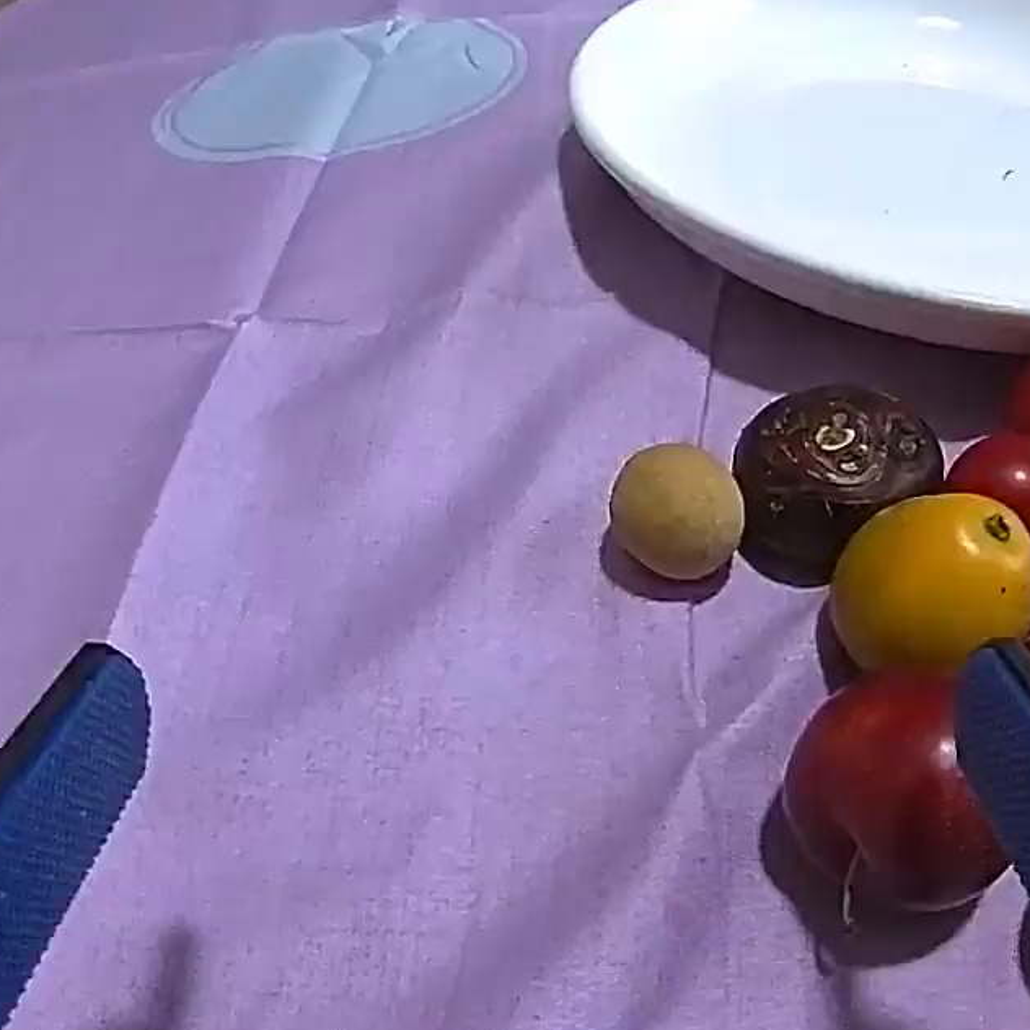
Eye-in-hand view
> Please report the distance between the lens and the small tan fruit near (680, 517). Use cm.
Maybe 19cm.
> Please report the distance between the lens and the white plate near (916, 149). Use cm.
Maybe 32cm.
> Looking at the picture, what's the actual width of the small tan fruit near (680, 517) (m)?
Around 0.03m, I'd say.
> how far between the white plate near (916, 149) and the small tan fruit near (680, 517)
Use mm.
196mm
